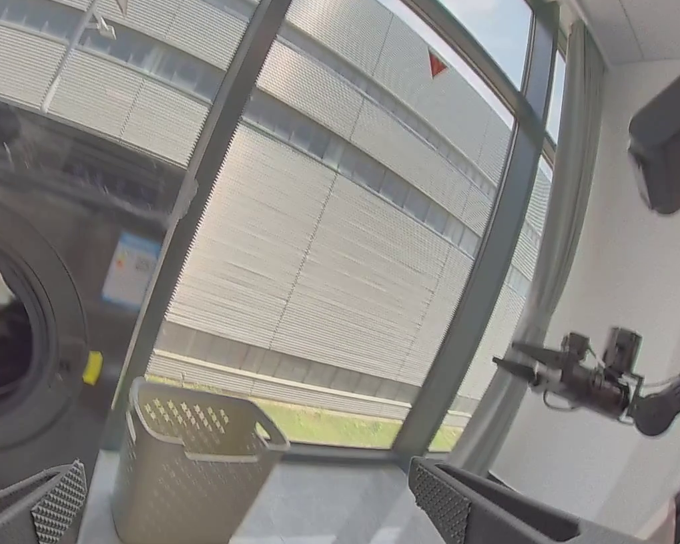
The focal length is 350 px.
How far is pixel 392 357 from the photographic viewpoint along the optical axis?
5.410 feet

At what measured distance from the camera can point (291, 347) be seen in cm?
131.8

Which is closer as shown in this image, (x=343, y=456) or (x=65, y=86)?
(x=65, y=86)

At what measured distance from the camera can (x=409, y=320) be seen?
165.9 cm

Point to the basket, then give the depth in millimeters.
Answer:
(187, 462), 611 millimeters

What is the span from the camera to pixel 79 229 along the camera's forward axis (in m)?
0.403

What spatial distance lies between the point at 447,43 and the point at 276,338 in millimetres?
1467

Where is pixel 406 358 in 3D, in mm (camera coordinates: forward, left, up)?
(1711, -335, -414)

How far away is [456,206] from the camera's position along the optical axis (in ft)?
5.568

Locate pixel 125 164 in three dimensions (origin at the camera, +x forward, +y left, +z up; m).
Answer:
(0.425, 0.300, 0.162)

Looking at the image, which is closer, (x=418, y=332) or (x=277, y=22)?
(x=277, y=22)

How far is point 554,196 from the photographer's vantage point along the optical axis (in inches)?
71.60

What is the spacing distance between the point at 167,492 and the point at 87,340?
413 millimetres

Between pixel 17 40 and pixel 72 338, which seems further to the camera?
pixel 17 40

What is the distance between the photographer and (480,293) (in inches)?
69.15

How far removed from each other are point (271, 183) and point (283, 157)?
0.104 m

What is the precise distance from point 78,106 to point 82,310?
2.312 ft

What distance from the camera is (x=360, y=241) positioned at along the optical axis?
140.0 cm
